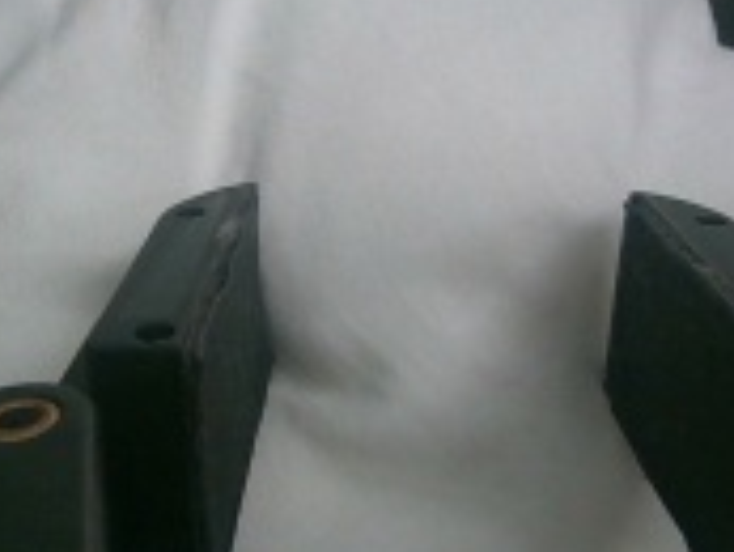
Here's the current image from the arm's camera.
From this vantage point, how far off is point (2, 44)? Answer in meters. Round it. Roughly 0.13m
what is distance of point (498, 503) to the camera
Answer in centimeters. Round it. Roughly 10cm
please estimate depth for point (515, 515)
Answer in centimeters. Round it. Roughly 10cm
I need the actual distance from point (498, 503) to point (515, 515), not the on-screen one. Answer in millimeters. Roughly 2mm
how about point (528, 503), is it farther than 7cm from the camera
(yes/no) Yes
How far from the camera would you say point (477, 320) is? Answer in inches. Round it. Roughly 4in
